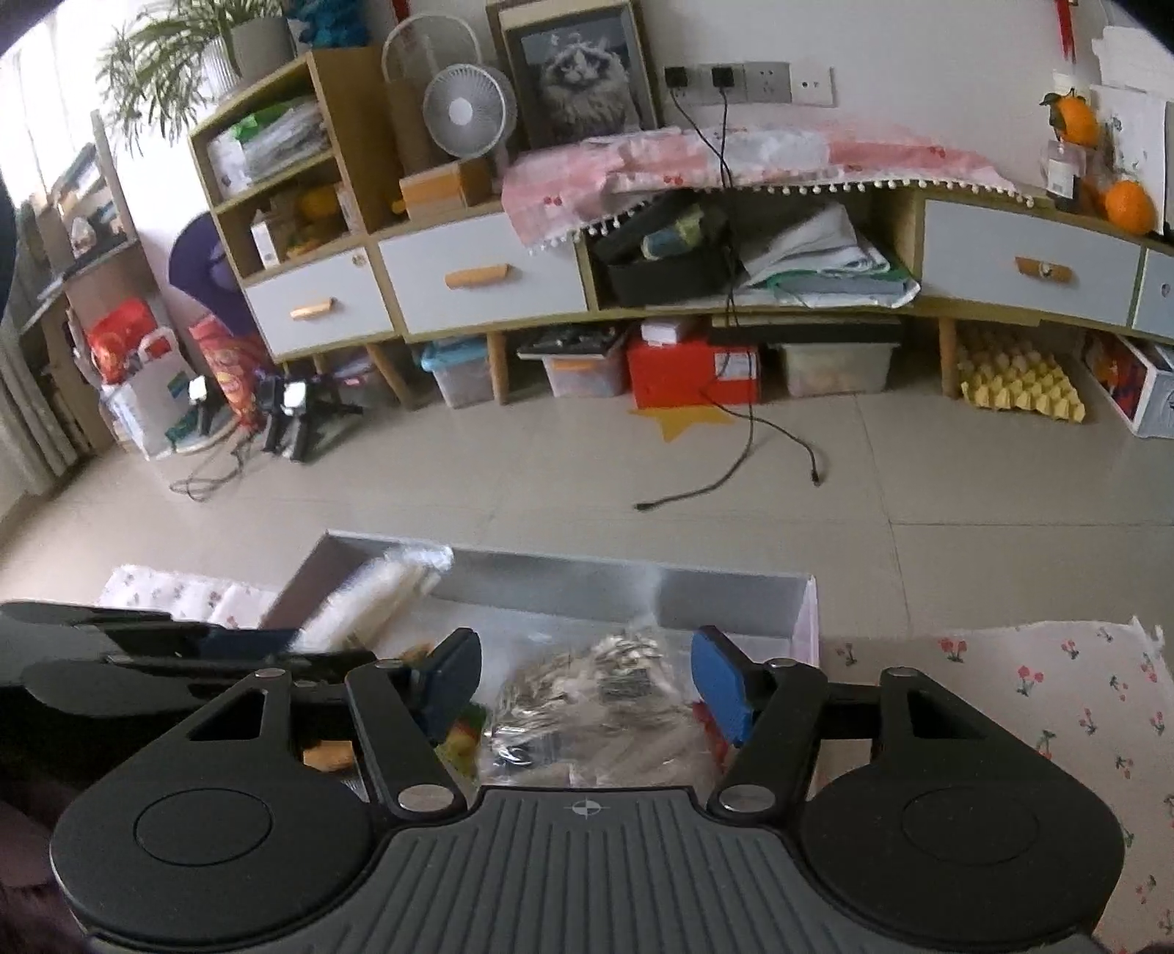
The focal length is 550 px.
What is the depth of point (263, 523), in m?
0.967
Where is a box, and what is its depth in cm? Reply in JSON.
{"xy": [690, 372], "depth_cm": 90.3}
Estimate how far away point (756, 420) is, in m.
0.888
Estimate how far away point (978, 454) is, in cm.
72.8
